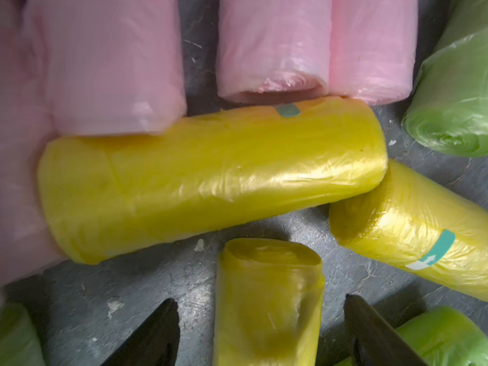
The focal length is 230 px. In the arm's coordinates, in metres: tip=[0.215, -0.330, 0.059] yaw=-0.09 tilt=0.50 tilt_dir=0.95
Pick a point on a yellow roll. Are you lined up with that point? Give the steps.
Yellow roll: at (398, 224)
Spot straight below the gripper: (262, 311)
Offset right in the picture ~ 0.068 m
Offset up in the picture ~ 0.030 m
Picture right, in the arm's axes = (cos(yaw), sin(yaw)) = (cos(-0.09), sin(-0.09)) = (0.996, -0.090)
Picture up, in the arm's axes = (-sin(yaw), cos(yaw)) = (0.090, 0.996)
Move = offset right * picture right + offset up * picture up = 0.068 * (0.996, -0.090) + 0.030 * (0.090, 0.996) = (0.070, 0.024) m
Goal = tip + move = (0.215, -0.330) + (0.070, 0.024) = (0.285, -0.306) m
Length of the move = sqrt(0.070**2 + 0.024**2) = 0.074 m
Lined up (within 0.02 m)? 0.074 >= 0.02, so no
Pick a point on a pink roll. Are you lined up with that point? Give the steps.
Pink roll: at (274, 49)
Spot straight below the gripper: (262, 311)
Offset right in the picture ~ 0.003 m
Offset up in the picture ~ 0.098 m
Picture right, in the arm's axes = (cos(yaw), sin(yaw)) = (cos(-0.09), sin(-0.09)) = (0.996, -0.090)
Picture up, in the arm's axes = (-sin(yaw), cos(yaw)) = (0.090, 0.996)
Move = offset right * picture right + offset up * picture up = 0.003 * (0.996, -0.090) + 0.098 * (0.090, 0.996) = (0.012, 0.097) m
Goal = tip + move = (0.215, -0.330) + (0.012, 0.097) = (0.227, -0.233) m
Length of the move = sqrt(0.012**2 + 0.097**2) = 0.098 m
Lined up (within 0.02 m)? 0.098 >= 0.02, so no
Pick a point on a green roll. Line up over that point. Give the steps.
Green roll: at (476, 75)
Spot straight below the gripper: (262, 311)
Offset right in the picture ~ 0.116 m
Offset up in the picture ~ 0.102 m
Picture right, in the arm's axes = (cos(yaw), sin(yaw)) = (cos(-0.09), sin(-0.09)) = (0.996, -0.090)
Picture up, in the arm's axes = (-sin(yaw), cos(yaw)) = (0.090, 0.996)
Move = offset right * picture right + offset up * picture up = 0.116 * (0.996, -0.090) + 0.102 * (0.090, 0.996) = (0.125, 0.091) m
Goal = tip + move = (0.215, -0.330) + (0.125, 0.091) = (0.340, -0.239) m
Length of the move = sqrt(0.125**2 + 0.091**2) = 0.155 m
Lined up before moving (within 0.02 m)? 0.155 >= 0.02, so no
